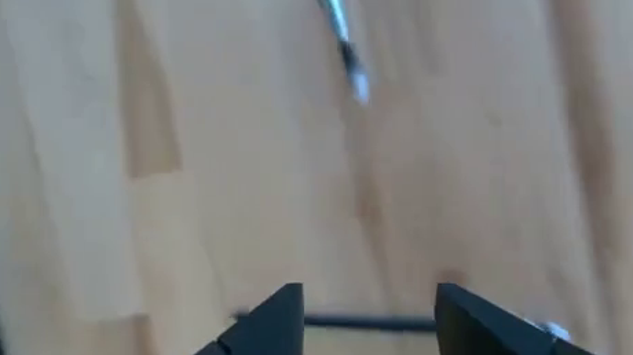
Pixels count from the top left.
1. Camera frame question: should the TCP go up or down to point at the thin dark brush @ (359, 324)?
Move down in the image.
